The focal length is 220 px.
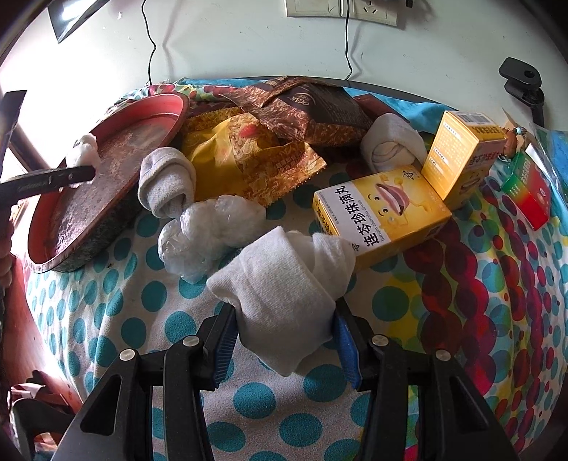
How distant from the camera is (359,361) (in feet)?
0.21

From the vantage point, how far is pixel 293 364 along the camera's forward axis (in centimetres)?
10.0

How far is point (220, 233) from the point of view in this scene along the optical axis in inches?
5.02

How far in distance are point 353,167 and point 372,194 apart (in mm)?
64

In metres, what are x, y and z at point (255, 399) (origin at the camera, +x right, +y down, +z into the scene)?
(-0.017, 0.096, 0.100)

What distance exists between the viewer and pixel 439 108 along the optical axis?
20.5 centimetres

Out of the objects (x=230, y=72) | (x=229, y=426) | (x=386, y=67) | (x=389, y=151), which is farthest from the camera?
(x=230, y=72)

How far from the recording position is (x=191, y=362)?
0.06 meters

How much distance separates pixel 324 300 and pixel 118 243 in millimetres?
193

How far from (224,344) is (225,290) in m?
0.03

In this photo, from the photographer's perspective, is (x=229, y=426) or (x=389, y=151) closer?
(x=229, y=426)

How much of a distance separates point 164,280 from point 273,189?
0.10 m

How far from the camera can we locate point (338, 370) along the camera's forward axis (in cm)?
10.5

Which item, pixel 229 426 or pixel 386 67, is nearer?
pixel 229 426

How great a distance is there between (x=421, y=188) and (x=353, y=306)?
0.09 m

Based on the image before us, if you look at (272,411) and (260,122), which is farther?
(260,122)

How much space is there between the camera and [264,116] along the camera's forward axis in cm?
13.1

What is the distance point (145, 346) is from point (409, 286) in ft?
0.62

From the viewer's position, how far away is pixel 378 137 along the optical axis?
0.15m

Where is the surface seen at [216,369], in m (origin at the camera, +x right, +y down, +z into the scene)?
(-0.024, 0.049, 0.065)

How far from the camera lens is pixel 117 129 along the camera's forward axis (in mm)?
306

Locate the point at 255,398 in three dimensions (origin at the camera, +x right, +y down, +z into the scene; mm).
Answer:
(-17, 96, 101)

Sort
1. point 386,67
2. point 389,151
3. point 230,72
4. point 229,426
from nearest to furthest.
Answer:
point 229,426, point 389,151, point 386,67, point 230,72
